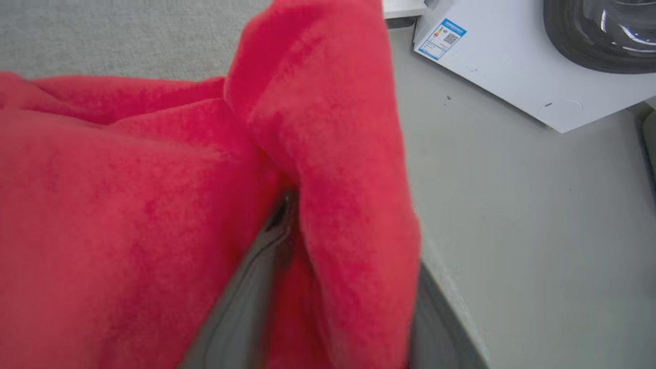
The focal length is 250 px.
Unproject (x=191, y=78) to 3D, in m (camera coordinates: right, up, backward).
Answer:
(-0.070, 0.054, -0.129)

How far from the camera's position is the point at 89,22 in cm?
12.0

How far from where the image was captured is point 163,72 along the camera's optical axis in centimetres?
12.5

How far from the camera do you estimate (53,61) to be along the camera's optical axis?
107 mm

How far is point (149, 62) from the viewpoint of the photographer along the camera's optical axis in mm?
124

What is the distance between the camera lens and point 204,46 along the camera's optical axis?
13.9cm

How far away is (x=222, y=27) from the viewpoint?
0.149m

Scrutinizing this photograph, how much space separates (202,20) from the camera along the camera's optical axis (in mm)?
145

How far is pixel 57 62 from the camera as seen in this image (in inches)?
4.24

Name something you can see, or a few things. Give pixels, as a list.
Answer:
- white washing machine (512, 61)
- garment (128, 205)
